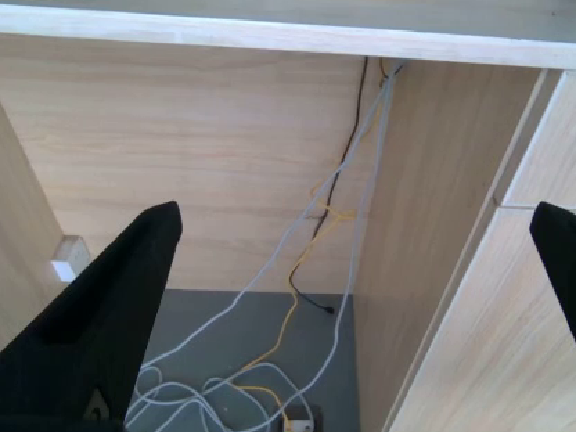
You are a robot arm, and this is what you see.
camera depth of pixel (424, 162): 61.6 cm
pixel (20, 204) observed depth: 99.9 cm
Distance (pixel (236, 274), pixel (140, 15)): 97.9 cm
